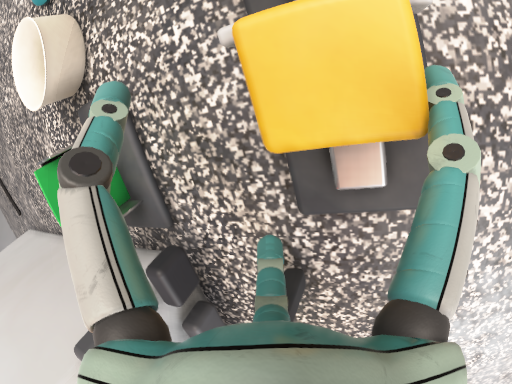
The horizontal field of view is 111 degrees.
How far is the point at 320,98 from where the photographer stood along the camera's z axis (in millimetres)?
91

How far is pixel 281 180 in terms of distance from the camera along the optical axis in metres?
0.22

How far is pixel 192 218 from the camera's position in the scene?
0.930 ft

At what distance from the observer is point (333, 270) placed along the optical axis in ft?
0.80

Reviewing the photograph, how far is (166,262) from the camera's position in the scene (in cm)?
24.6

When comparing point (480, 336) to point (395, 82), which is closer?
point (395, 82)

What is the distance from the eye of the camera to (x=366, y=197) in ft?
0.60

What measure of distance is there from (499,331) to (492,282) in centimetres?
11.0

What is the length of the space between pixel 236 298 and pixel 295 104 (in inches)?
11.58

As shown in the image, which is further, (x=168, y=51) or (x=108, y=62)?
(x=108, y=62)

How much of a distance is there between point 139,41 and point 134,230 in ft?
0.82

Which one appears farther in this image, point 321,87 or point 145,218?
point 145,218

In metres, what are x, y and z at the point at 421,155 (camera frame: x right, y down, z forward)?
(0.110, -0.024, 0.152)

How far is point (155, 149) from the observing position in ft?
0.84

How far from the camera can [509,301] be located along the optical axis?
177 millimetres

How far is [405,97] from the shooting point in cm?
7.8

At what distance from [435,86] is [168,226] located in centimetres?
27.9

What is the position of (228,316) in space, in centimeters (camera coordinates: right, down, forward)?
(-4.1, 18.5, 36.3)

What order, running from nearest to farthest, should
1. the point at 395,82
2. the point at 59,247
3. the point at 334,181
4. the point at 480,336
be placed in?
the point at 395,82
the point at 334,181
the point at 480,336
the point at 59,247

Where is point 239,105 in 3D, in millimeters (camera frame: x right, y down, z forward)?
(-13, -68, 200)

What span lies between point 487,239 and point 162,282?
0.31 metres

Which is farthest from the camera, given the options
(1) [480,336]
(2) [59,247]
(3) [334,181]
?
(2) [59,247]

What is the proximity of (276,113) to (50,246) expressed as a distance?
0.58 meters
